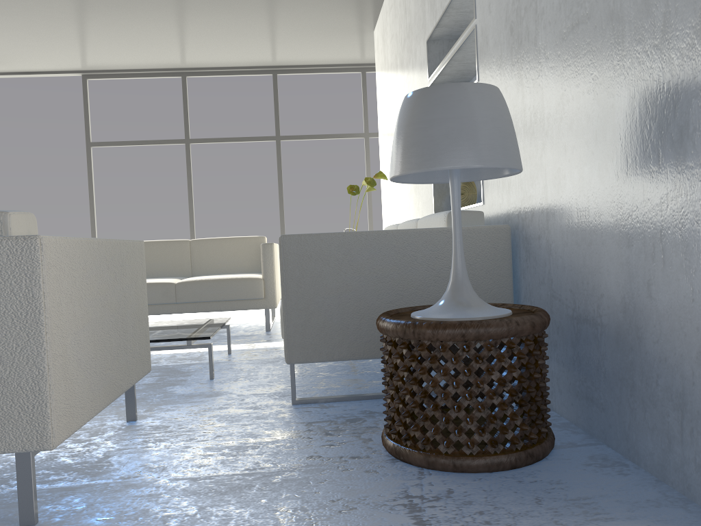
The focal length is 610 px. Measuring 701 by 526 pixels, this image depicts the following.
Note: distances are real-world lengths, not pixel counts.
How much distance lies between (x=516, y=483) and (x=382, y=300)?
85cm

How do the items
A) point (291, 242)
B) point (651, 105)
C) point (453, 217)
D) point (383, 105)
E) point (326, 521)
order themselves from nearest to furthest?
point (326, 521)
point (651, 105)
point (453, 217)
point (291, 242)
point (383, 105)

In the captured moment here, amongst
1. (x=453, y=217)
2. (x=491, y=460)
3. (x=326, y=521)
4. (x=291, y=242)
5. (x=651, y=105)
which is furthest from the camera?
(x=291, y=242)

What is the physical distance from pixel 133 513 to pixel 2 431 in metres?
0.31

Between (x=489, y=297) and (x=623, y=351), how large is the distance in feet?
2.23

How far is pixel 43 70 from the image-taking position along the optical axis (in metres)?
6.24

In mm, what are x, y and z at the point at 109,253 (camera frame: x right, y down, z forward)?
(-650, -27, 1641)

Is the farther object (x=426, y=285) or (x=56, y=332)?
(x=426, y=285)

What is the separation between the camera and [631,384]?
4.66 ft

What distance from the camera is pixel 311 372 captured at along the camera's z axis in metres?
2.64

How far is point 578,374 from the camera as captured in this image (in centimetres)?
170

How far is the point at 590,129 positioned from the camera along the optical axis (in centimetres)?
156

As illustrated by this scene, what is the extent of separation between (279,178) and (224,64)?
4.27ft

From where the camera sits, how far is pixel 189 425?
1.92 meters

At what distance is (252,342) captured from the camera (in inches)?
141

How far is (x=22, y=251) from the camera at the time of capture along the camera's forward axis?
1.21 meters

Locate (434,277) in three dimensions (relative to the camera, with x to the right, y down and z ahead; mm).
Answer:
(288, 48, 2084)

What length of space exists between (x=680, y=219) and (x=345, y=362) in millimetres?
1852

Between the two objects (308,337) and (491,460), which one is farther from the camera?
(308,337)

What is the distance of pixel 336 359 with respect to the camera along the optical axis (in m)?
2.07

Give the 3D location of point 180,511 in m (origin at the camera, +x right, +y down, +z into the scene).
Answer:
(-0.36, 0.52, 1.28)

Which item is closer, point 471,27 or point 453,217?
point 453,217

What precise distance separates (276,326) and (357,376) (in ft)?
6.13
